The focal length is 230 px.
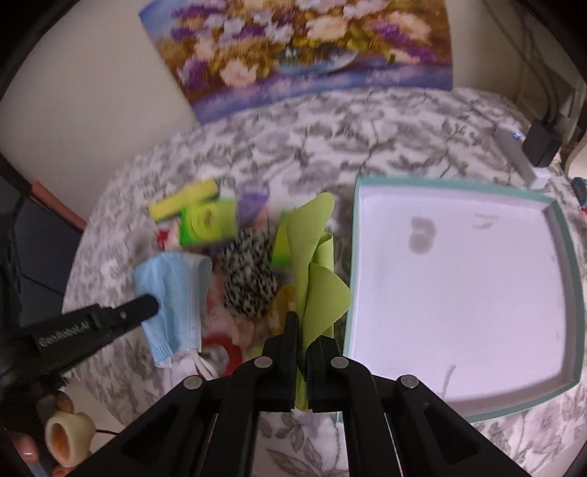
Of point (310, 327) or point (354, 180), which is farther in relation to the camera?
point (354, 180)

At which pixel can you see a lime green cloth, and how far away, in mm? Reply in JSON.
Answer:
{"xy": [316, 264], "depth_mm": 118}

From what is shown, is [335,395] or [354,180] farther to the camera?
[354,180]

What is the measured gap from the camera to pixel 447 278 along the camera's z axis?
180 millimetres

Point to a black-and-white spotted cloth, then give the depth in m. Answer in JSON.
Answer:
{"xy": [250, 283], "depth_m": 0.202}

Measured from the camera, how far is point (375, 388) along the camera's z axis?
0.06m

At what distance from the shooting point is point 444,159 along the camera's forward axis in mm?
231

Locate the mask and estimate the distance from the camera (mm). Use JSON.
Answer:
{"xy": [176, 294], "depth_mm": 158}

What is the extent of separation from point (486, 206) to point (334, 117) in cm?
26.7

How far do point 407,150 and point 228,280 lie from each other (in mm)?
272

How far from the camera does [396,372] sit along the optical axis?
163mm

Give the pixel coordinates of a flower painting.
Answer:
[301,51]

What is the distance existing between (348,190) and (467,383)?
243mm

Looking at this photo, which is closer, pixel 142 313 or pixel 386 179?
pixel 142 313

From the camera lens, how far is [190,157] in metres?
0.40

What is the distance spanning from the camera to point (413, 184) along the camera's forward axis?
20.7 cm

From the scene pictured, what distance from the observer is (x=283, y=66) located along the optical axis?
0.32 meters

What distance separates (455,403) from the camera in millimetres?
133

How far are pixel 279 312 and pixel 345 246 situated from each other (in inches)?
3.70

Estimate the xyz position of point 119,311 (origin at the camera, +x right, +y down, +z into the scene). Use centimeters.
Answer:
(-11.9, 3.5, 11.2)

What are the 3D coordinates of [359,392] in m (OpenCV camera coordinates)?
(0.020, 0.043, 0.061)
